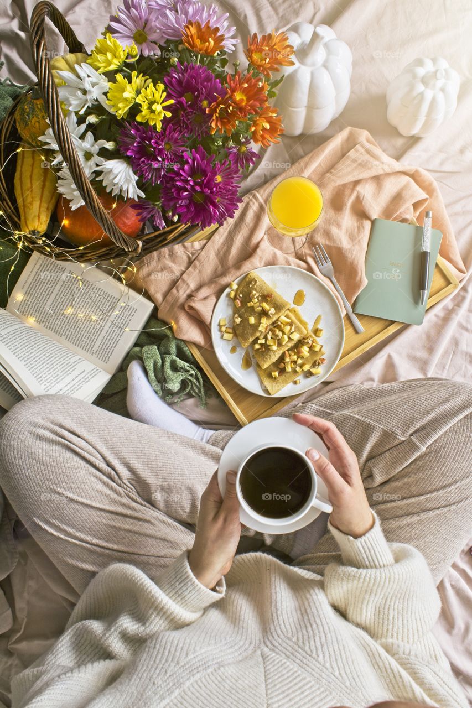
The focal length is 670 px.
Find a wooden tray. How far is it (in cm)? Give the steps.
Location: (351, 353)
Endpoints: (223, 395), (457, 285)
Size in the image = √((457 - 223)² + (395 - 285)²) = 259 px
Real size ≈ 41.6 cm
Distance from the camera = focal length × real size / size in the image = 670 × 41.6 / 259 = 107.6 cm
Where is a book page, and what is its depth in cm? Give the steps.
Location: (80, 310)
Endpoints: (19, 278), (136, 336)
Size in the image = √((136 - 19)² + (336 - 278)²) = 131 px
Real size ≈ 21.5 cm
Distance from the camera = focal length × real size / size in the image = 670 × 21.5 / 131 = 110.0 cm
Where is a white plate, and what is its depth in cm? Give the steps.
Location: (308, 312)
Endpoints: (223, 367), (332, 295)
Size in the image = √((332 - 223)² + (367 - 295)²) = 131 px
Real size ≈ 20.8 cm
Distance from the camera = focal length × real size / size in the image = 670 × 20.8 / 131 = 106.4 cm
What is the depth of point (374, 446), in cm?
97.9
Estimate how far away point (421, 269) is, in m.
1.081
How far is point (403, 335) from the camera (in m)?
1.120
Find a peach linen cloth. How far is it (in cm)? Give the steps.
Location: (259, 243)
Endpoints: (151, 295), (429, 176)
Size in the image = √((429 - 151)² + (295 - 176)²) = 302 px
Real size ≈ 49.0 cm
Distance from the camera = focal length × real size / size in the image = 670 × 49.0 / 302 = 108.7 cm
